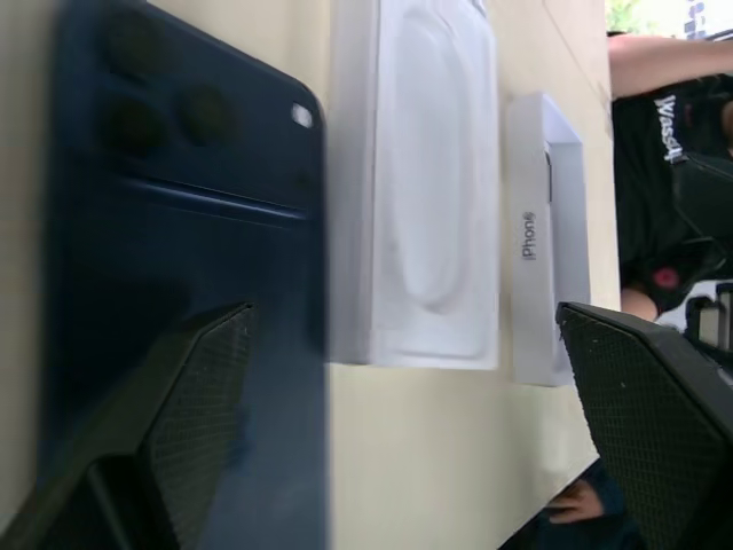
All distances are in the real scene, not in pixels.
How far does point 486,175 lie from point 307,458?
0.142m

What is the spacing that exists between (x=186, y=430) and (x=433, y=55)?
0.173 metres

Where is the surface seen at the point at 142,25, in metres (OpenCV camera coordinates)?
(-0.050, -0.056, 0.099)

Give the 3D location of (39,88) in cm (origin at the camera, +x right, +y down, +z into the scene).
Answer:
(-6.5, -3.8, 8.8)

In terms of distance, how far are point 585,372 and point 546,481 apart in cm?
26.2

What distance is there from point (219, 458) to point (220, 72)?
3.64 inches

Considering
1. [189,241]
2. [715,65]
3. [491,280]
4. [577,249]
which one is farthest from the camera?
[715,65]

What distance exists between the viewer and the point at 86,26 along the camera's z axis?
90mm

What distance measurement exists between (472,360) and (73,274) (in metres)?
0.139

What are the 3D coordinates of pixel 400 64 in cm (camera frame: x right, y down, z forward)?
(1.3, -8.1, 17.0)

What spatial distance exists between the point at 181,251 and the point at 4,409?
4.5cm

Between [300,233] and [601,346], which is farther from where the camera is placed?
[300,233]

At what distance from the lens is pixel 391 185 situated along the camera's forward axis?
14.8cm

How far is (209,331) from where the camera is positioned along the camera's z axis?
0.252 feet

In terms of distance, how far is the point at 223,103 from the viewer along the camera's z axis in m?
0.115

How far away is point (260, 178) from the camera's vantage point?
0.405 feet

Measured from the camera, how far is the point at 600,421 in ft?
0.269

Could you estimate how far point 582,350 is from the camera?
90 millimetres

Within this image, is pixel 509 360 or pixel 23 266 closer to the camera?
pixel 23 266

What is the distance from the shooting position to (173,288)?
10.3cm

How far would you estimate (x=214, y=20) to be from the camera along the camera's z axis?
0.120 meters

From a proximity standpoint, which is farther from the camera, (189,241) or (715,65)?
(715,65)

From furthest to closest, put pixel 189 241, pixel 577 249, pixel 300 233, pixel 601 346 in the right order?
pixel 577 249 > pixel 300 233 > pixel 189 241 > pixel 601 346
